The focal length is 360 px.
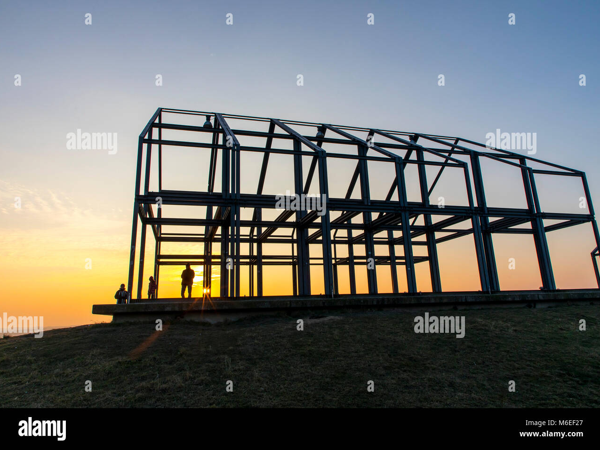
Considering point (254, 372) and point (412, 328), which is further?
point (412, 328)

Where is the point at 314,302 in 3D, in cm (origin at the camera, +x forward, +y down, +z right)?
(1229, 262, 49)

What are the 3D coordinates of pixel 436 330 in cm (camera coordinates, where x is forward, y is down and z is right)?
(1032, 299, 388)

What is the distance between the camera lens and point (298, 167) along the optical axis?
18.8 m

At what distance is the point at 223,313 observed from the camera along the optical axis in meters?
11.7

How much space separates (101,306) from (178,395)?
579 centimetres

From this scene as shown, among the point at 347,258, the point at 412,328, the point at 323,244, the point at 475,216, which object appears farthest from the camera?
the point at 347,258

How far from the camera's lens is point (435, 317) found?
11.5m

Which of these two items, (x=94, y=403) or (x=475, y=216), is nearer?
(x=94, y=403)

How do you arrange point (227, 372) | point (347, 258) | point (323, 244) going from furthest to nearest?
point (347, 258), point (323, 244), point (227, 372)

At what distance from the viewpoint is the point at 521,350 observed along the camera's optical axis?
885cm

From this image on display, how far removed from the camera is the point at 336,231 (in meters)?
22.6

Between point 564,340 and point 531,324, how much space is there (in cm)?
148

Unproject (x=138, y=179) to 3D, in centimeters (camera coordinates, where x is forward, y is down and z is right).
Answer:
(1401, -176, -625)

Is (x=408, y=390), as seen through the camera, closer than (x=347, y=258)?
Yes

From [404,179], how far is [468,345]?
10075mm

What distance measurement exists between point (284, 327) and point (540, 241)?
17173 millimetres

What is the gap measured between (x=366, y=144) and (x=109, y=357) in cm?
1541

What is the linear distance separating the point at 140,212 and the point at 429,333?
1192cm

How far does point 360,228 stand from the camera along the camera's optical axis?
69.9 feet

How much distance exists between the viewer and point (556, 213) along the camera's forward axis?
20.5 m

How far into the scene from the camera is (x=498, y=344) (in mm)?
9266

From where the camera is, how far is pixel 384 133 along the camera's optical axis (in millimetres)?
22177
